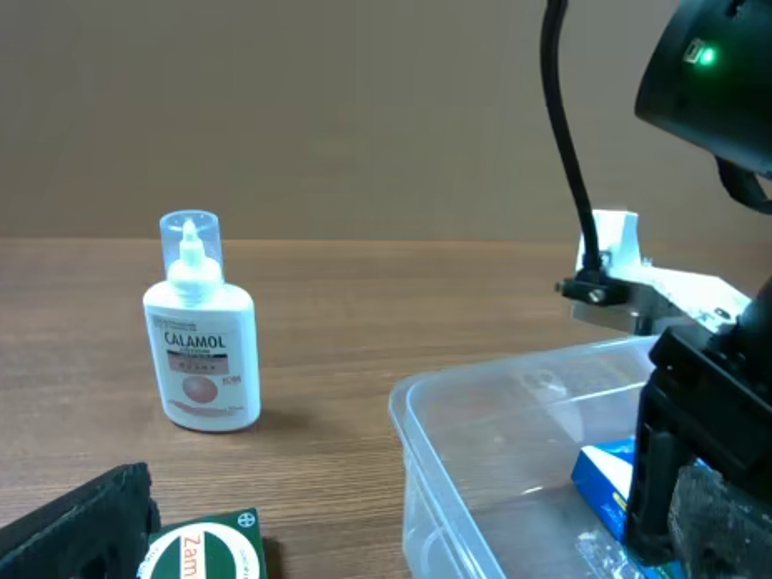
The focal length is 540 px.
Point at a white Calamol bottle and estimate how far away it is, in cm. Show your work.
Pixel: (198, 308)
Endpoints: (149, 329), (252, 313)
Span in pixels = √((252 - 149)² + (329 - 313)²) = 104 px
True span ≈ 6.0 cm
Depth = focal length × true span / span in pixels = 540 × 6.0 / 104 = 31.2 cm
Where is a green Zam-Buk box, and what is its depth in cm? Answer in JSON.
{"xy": [205, 559], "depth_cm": 23.7}
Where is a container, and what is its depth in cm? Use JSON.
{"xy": [498, 421], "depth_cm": 29.0}
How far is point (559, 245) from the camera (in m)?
0.668
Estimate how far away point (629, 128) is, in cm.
62.1
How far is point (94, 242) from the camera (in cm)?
57.0
